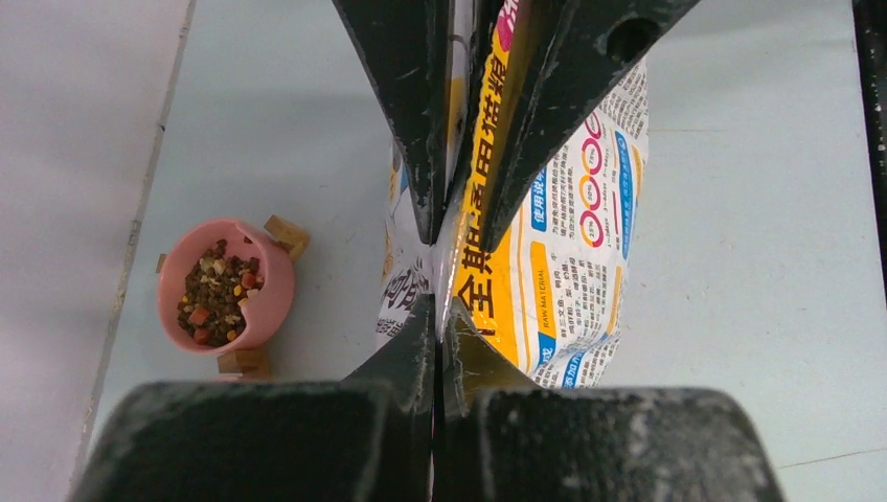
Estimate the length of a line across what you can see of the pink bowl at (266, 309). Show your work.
Actual size ≈ 13.4 cm
Edges: (158, 287), (293, 287)
Size in the image = 293 − 158 = 135 px
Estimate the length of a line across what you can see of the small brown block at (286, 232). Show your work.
Actual size ≈ 4.8 cm
Edges: (270, 217), (304, 250)
Size in the image = √((304 − 270)² + (250 − 217)²) = 47 px
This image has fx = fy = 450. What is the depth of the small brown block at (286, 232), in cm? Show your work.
Distance from the camera = focal length × actual size ÷ size in the image = 450 × 4.8 ÷ 47 = 46.0 cm
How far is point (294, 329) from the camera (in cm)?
44.1
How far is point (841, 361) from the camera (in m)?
0.316
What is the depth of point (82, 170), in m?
0.489
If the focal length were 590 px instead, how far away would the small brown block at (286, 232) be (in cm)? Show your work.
Distance from the camera = focal length × actual size ÷ size in the image = 590 × 4.8 ÷ 47 = 60.3 cm
